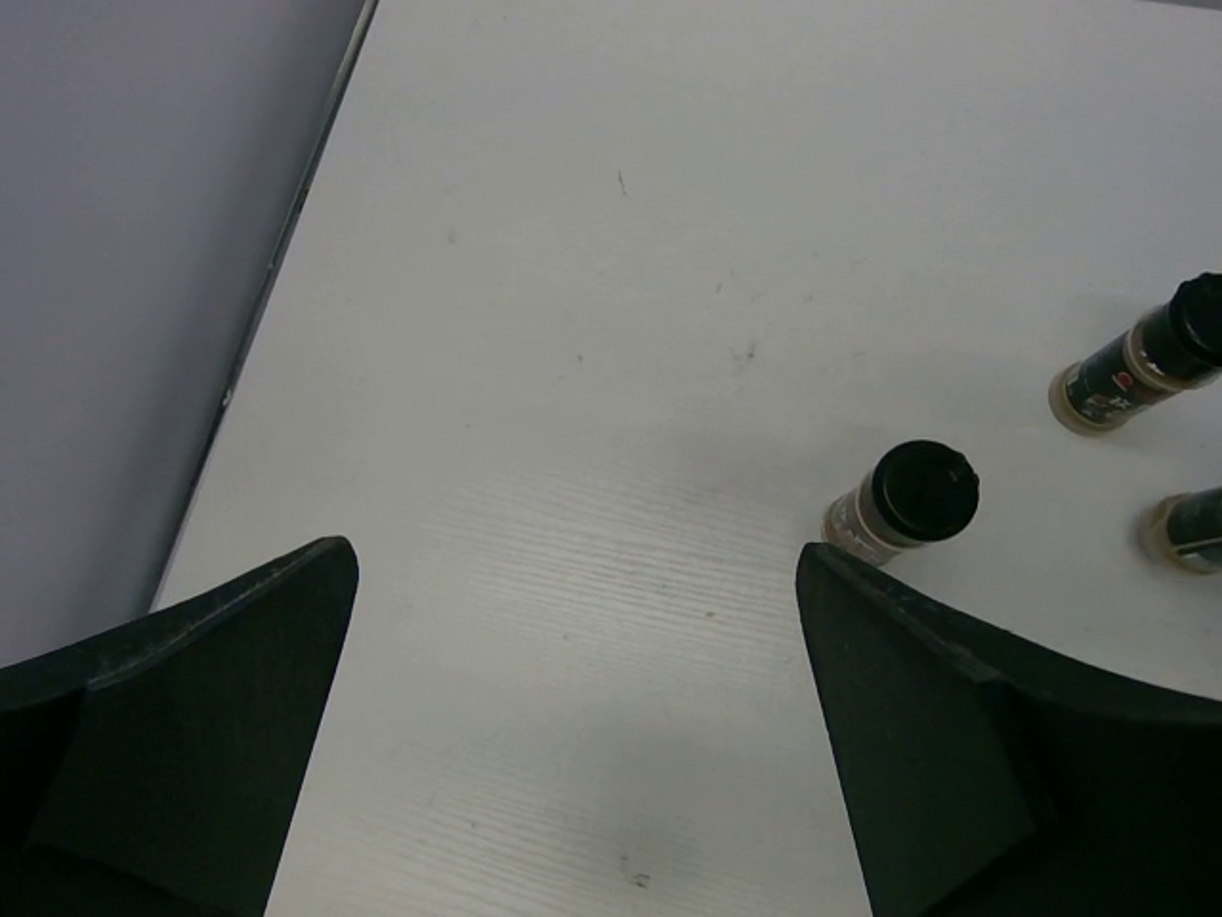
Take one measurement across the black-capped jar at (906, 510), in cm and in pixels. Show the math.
True size ~ 3.5 cm
Opposite edges: (871, 472), (935, 541)
Apparent size = sqrt((935 - 871)**2 + (541 - 472)**2) = 94 px
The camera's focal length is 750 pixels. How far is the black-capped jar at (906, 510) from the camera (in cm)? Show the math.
Distance from the camera = focal length * true size / apparent size = 750 * 3.5 / 94 = 27.9 cm
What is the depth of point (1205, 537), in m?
0.342
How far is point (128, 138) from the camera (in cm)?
38.3
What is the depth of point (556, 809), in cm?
36.4
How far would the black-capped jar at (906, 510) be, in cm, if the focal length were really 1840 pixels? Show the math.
Distance from the camera = focal length * true size / apparent size = 1840 * 3.5 / 94 = 68.5 cm
